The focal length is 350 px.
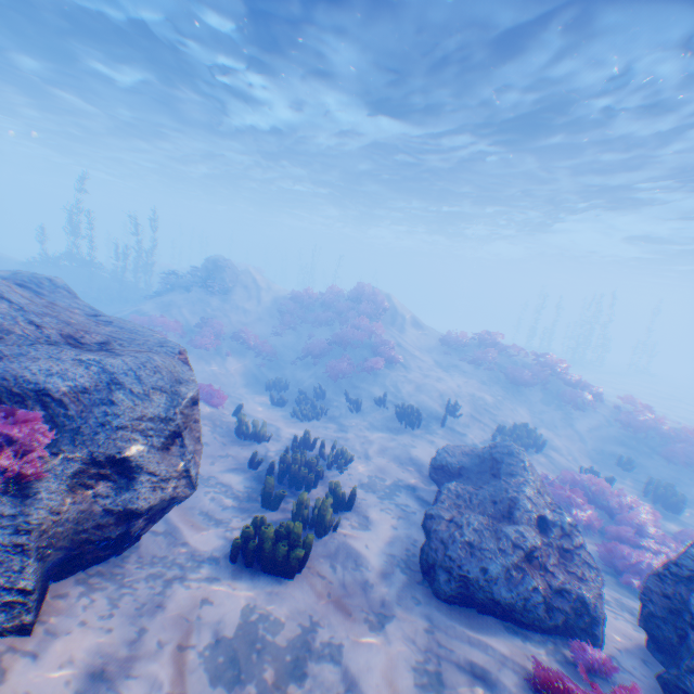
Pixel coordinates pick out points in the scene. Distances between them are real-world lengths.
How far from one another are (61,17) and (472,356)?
23061 millimetres

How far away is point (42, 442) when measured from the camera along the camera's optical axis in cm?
361

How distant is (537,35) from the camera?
1025 cm

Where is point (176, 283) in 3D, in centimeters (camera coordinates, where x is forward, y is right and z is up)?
(2280, -1122, 417)

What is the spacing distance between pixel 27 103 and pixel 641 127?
36586 mm

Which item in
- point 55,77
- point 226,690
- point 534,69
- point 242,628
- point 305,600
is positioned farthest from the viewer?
point 55,77

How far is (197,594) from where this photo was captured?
4312 millimetres

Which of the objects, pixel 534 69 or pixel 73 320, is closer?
pixel 73 320

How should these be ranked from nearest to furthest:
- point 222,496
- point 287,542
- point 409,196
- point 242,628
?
point 242,628 → point 287,542 → point 222,496 → point 409,196

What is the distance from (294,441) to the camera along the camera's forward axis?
390 inches

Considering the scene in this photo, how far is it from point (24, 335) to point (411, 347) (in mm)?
16786

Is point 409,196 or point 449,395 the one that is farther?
point 409,196

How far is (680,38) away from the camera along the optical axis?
9.48m

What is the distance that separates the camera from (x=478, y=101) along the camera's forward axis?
557 inches

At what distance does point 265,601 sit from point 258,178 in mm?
35993

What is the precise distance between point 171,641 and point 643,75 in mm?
17909

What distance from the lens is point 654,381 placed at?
36.9 metres

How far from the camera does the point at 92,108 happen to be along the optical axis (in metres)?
23.0

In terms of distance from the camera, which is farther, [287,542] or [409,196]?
[409,196]

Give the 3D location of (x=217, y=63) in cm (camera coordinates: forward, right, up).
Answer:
(1484, -554, 1213)

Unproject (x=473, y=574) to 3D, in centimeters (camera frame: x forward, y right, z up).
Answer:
(498, 181, -326)

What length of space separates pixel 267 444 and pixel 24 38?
2150 cm

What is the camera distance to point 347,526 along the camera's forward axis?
6.69m
